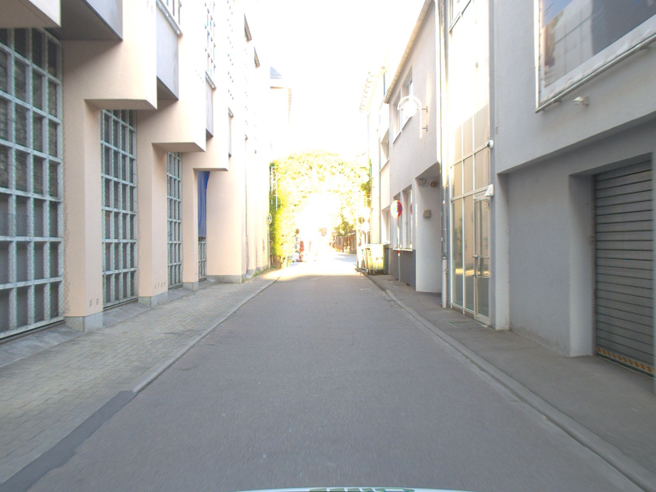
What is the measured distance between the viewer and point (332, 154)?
40.8 m

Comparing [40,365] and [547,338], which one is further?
[547,338]

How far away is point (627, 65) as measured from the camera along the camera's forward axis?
266 inches

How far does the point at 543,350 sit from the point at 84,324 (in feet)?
23.5

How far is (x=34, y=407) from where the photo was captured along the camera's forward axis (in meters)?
6.05

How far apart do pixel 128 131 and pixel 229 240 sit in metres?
10.6

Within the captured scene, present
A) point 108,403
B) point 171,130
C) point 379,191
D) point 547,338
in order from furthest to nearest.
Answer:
point 379,191
point 171,130
point 547,338
point 108,403

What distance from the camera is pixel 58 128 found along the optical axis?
1058 centimetres

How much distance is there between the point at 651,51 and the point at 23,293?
8.41m

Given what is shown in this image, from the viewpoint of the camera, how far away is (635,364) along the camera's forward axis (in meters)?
7.81

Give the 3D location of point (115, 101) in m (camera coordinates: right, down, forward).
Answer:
(-3.45, -2.25, 10.75)

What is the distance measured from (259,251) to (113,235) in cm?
2104

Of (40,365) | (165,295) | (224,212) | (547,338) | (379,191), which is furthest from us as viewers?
(379,191)

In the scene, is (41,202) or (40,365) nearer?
(40,365)

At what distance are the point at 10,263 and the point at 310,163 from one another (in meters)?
31.9

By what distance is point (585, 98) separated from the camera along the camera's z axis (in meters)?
7.64

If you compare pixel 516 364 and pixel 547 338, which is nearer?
pixel 516 364

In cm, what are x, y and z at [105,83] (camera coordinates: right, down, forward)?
(-362, -253, 1076)

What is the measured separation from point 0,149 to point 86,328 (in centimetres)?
325

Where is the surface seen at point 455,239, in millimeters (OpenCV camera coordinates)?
(2922, -148, 15217)

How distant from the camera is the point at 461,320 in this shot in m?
13.1

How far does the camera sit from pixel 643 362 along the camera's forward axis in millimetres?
7618

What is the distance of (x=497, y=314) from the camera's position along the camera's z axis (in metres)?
11.5
